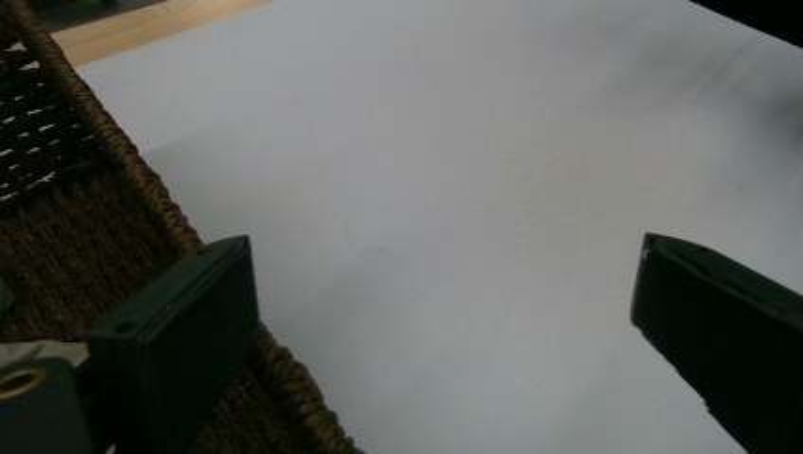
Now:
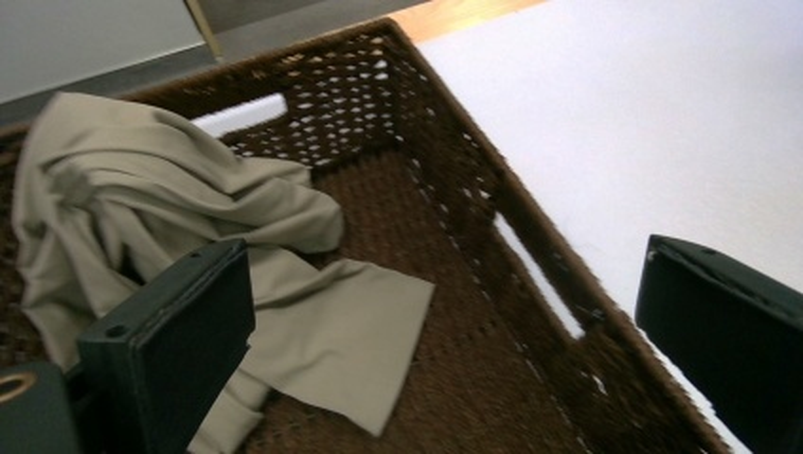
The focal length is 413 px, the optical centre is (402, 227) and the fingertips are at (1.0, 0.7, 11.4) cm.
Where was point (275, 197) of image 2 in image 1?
out of view
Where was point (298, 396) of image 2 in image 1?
out of view
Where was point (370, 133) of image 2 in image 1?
[56, 152]
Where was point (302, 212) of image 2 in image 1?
out of view
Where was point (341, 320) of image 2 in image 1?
out of view
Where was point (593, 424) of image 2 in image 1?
out of view
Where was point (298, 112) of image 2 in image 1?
out of view
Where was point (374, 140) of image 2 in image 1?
[77, 162]
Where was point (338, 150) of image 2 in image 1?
[9, 183]
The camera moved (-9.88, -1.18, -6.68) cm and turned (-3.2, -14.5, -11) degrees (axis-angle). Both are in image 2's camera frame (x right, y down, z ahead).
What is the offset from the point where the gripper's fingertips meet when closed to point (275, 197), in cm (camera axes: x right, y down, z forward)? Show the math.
Match in image 1: out of view, so can't triangulate
Depth by eye ≈ 26.3 cm
Right of the camera = (x - centre x) × depth / focal length = (275 - 402) × 26.3 / 413 = -8.1 cm
Down from the camera = (y - centre y) × depth / focal length = (197 - 227) × 26.3 / 413 = -1.9 cm
From the fingertips = (right, down, depth) - fingertips = (-8.1, -1.9, 26.3) - (1.0, 0.7, 11.4) = (-9.1, -2.6, 14.9) cm
Between the fingers? no
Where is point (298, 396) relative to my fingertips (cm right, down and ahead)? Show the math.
Match in image 1: out of view, so can't triangulate
Depth by eye ≈ 25.1 cm
Right of the camera ≈ -6.4 cm
Down from the camera ≈ 10.4 cm
From the fingertips = (right, down, depth) - fingertips = (-6.4, 10.4, 25.1) - (1.0, 0.7, 11.4) = (-7.4, 9.7, 13.7) cm
Between the fingers? no
